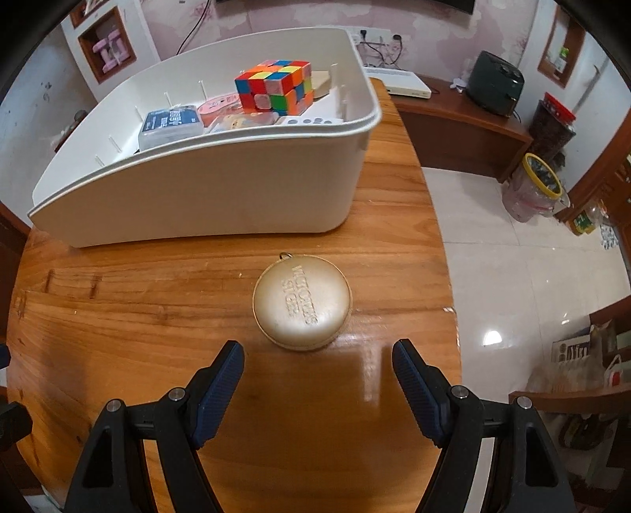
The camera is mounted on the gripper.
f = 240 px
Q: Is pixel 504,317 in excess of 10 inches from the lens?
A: Yes.
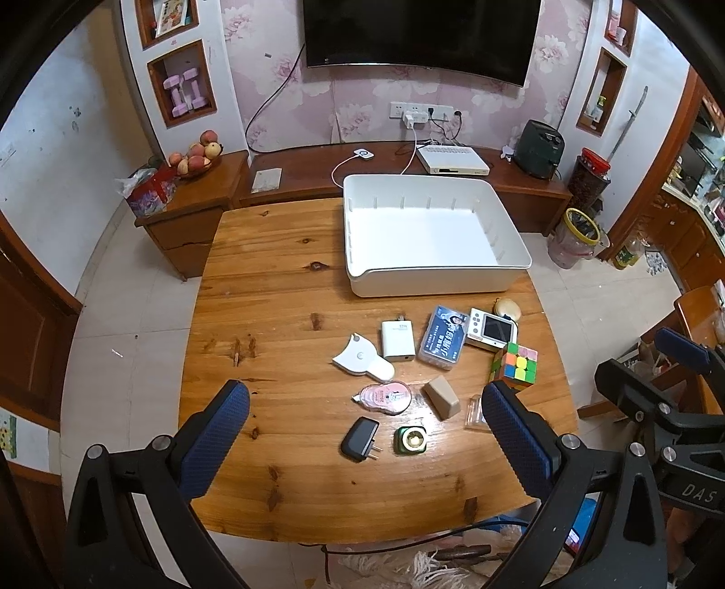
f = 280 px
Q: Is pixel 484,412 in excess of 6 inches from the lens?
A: No.
